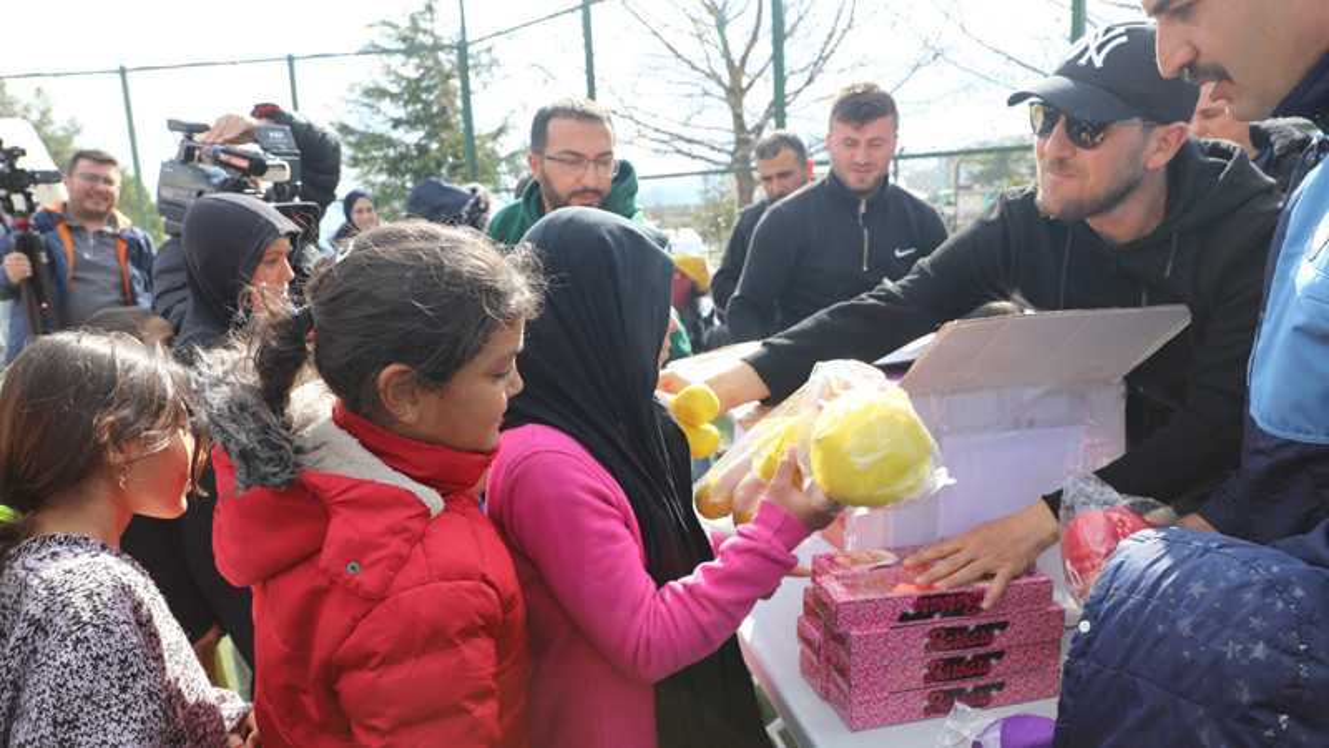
Question: Camera-to-white cardboard box located at [1019, 413] range? Answer in cm.
Answer: 154 cm

Question: Which of the black baseball cap or the pink gift box located at [916, 602] is the shorter distance from the camera?
Answer: the pink gift box

Question: is the camera less than 300 cm away from the point at [627, 314]
(Y/N)
Answer: Y

Question: The pink gift box located at [916, 602] from the point at [245, 233], distance? Answer in cm.
Answer: 169 cm

